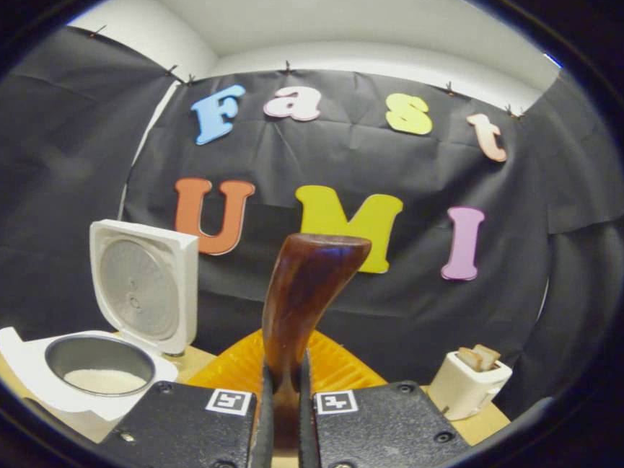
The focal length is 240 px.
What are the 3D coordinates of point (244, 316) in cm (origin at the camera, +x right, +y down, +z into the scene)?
(-23.1, 33.2, 75.2)

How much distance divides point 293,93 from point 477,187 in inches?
34.82

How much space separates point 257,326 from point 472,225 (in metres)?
0.895

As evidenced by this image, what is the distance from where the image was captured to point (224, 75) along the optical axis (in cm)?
89.9

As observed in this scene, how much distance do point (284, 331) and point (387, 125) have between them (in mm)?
963

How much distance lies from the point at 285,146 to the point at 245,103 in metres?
0.346

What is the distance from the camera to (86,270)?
22.79 inches

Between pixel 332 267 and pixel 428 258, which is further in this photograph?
pixel 428 258

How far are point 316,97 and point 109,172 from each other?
0.942 metres

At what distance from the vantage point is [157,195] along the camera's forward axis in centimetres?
77.5

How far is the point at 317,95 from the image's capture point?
0.838 meters

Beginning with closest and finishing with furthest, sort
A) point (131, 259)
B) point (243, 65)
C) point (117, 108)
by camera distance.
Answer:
point (131, 259)
point (117, 108)
point (243, 65)

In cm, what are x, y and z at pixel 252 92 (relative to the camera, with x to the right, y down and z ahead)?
(-24.8, -74.9, 86.8)

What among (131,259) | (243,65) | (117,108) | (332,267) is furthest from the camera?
(243,65)

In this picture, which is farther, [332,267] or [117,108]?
[117,108]

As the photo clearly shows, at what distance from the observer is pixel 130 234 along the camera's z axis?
0.832 ft

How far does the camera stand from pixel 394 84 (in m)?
0.845

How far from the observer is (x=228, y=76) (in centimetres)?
89.7

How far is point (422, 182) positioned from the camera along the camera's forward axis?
0.769 metres

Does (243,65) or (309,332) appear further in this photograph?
(243,65)

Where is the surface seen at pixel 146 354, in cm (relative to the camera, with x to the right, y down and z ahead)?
(-26.6, 22.9, 26.1)

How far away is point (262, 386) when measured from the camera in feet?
0.246

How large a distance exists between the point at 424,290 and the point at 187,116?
1.300m
